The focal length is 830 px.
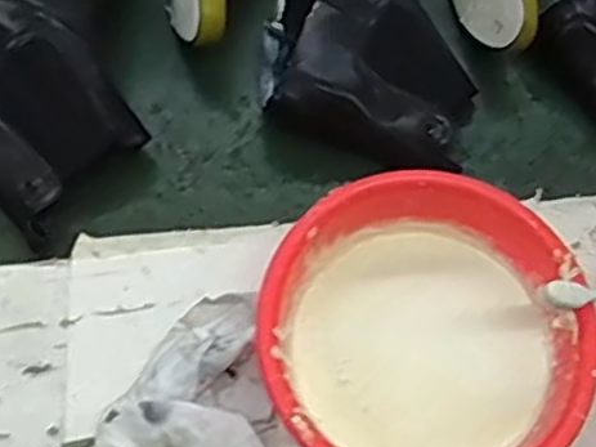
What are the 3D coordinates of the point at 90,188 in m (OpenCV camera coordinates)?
(-0.152, -0.026, 0.628)

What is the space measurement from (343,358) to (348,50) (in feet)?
0.79

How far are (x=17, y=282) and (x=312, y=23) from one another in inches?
10.71

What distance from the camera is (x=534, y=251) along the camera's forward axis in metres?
0.50

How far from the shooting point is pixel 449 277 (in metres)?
0.53

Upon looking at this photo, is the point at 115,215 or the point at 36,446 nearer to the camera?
the point at 36,446

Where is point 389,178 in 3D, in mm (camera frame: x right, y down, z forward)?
(56, -28, 502)

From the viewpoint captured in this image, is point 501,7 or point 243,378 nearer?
point 243,378

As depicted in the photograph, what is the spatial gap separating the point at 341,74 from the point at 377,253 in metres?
0.16

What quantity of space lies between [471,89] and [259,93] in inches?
6.74

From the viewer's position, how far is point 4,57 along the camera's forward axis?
0.60 metres

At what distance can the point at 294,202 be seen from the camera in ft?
2.04

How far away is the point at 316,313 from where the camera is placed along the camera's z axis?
1.690 feet

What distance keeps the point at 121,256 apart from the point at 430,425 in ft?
0.74

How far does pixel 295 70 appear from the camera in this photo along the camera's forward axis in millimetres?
626

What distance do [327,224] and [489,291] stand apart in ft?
0.38

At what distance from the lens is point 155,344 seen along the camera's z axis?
534 mm

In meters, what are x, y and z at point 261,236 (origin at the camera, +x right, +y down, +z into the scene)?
(-0.024, 0.008, 0.568)

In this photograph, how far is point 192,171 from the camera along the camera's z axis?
2.103 ft

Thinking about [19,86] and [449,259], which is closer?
[449,259]

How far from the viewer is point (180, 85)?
0.68 m
